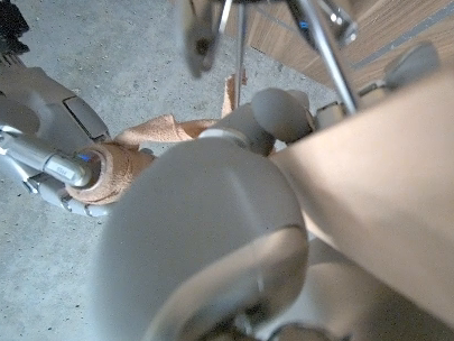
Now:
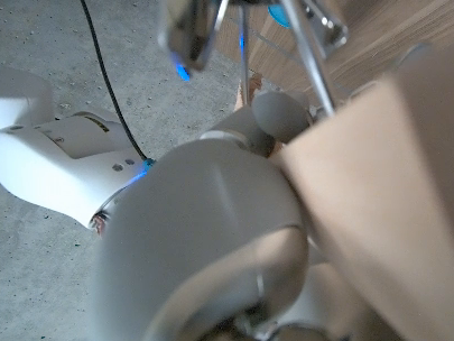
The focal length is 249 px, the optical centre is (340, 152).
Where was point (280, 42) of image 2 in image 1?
[279, 13]
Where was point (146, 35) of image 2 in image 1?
[146, 16]
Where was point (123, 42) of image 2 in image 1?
[125, 24]
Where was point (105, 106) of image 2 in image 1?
[114, 89]
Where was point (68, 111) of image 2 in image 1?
[79, 96]
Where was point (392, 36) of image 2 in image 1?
out of view
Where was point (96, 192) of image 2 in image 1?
hidden
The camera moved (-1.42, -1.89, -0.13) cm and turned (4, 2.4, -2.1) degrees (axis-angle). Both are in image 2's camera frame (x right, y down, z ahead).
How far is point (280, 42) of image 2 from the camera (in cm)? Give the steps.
Same point in image 1: (279, 13)
Lens distortion: small, but non-square pixels can throw off triangulation
Estimated depth ≈ 57.2 cm
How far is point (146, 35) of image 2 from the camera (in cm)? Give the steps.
Same point in image 1: (146, 16)
Lens distortion: small, but non-square pixels can throw off triangulation
Estimated depth ≈ 68.7 cm
